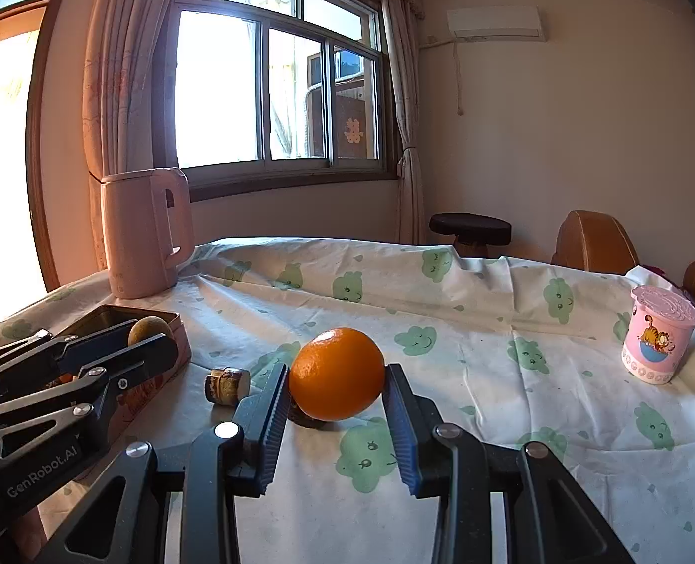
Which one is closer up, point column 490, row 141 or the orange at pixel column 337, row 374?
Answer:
The orange at pixel column 337, row 374, by the look of it.
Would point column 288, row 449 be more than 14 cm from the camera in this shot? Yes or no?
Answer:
Yes
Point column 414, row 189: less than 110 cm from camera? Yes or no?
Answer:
No
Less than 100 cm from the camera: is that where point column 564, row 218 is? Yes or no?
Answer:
No
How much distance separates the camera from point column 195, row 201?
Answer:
118 cm, roughly.
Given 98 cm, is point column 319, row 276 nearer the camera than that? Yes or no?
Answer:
Yes
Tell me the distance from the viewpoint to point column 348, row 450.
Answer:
I'd estimate 19 cm.
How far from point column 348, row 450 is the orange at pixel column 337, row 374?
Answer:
It's about 11 cm.
